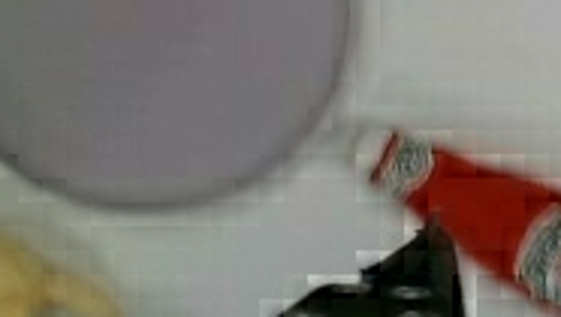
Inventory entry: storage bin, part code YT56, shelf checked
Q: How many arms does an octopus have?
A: An octopus has eight arms.
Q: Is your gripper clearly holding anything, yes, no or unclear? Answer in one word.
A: Unclear
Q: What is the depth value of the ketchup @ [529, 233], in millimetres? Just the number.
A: 504
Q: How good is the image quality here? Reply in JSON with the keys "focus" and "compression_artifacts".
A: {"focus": "blurry", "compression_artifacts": "visible"}
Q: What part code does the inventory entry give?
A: Part code YT56
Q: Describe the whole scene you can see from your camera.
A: A large, round, greyish-purple object fills the upper left of a pale surface. On the right is a red object with grey-and-white patterned bands and a whitish tip, with dark gripper parts in front of it at the bottom. Something yellowish is partly visible in the lower left corner.
